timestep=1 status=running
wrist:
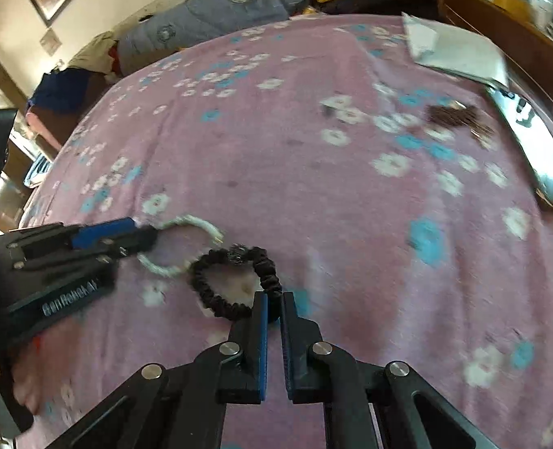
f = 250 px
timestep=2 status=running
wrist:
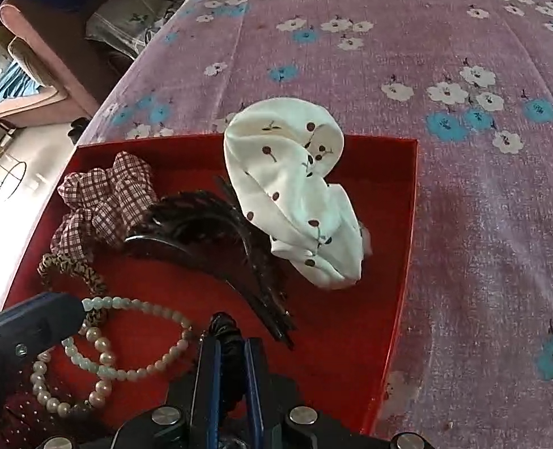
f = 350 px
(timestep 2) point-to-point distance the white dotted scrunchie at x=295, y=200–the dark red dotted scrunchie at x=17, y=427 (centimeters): 19.3
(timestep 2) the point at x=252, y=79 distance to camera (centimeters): 25.8
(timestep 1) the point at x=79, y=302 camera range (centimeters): 8.3
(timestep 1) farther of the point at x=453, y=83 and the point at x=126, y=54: point at x=126, y=54
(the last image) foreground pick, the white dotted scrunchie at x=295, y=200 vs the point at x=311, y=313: white dotted scrunchie at x=295, y=200
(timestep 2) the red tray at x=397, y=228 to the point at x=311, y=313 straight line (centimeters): 5.9
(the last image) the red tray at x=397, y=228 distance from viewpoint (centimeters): 16.6
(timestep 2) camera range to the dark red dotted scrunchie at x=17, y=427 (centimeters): 13.0
